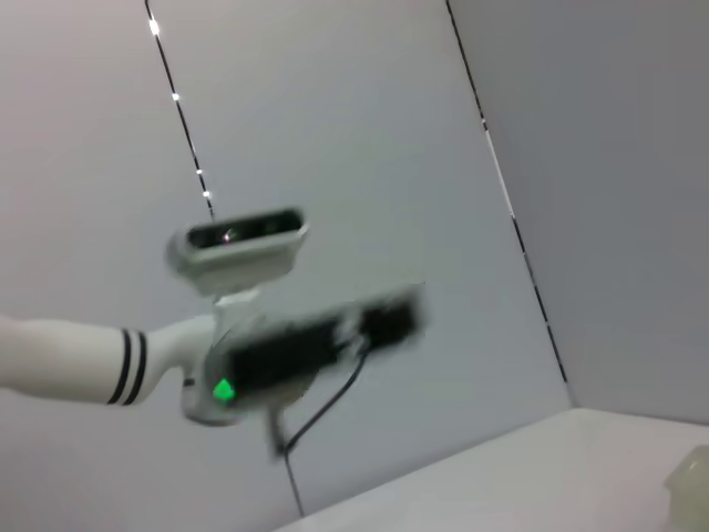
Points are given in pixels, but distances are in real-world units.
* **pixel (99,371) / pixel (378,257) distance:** 465 millimetres
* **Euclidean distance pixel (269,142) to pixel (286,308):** 224 millimetres
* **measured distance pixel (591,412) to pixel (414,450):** 243 millimetres
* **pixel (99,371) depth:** 520 millimetres
